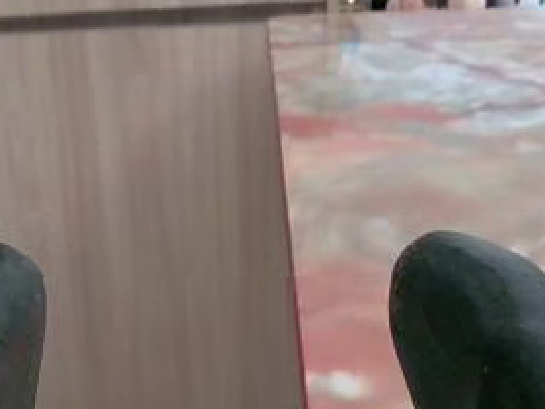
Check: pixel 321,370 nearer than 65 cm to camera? yes
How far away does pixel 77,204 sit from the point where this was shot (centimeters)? 108.1
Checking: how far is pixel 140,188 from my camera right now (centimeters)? 107.6
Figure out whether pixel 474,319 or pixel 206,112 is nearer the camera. pixel 474,319
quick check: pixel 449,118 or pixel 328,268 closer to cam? pixel 328,268
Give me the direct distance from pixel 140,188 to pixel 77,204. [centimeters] 8.9
